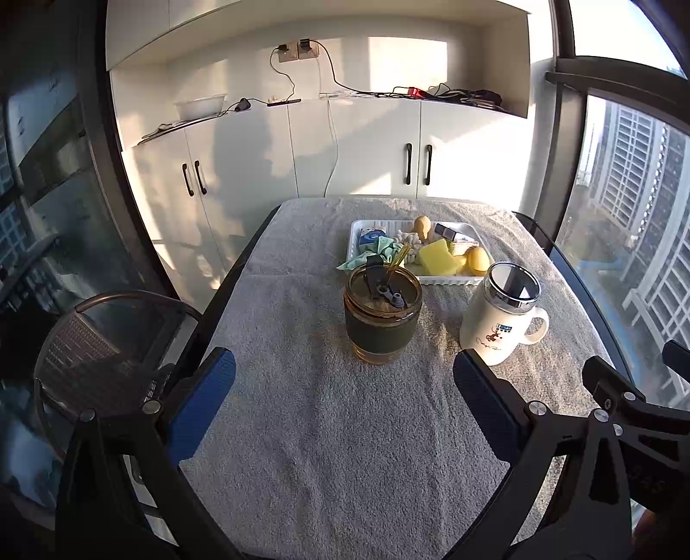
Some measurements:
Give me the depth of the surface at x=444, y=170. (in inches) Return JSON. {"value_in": 29.1}
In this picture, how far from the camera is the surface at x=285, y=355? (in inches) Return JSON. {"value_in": 13.9}
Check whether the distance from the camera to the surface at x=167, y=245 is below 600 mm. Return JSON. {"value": false}
